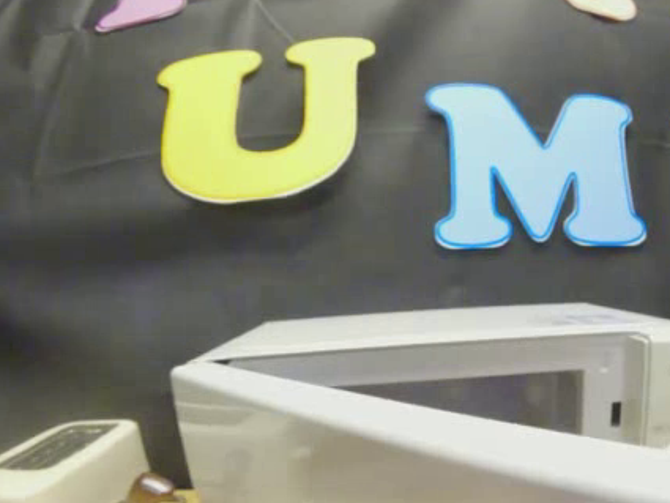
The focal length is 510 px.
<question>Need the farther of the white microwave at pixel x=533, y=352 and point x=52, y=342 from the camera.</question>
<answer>Point x=52, y=342</answer>
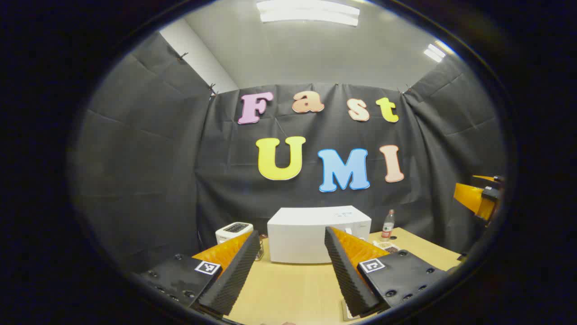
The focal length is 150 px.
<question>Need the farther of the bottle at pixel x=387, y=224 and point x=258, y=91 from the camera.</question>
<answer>Point x=258, y=91</answer>
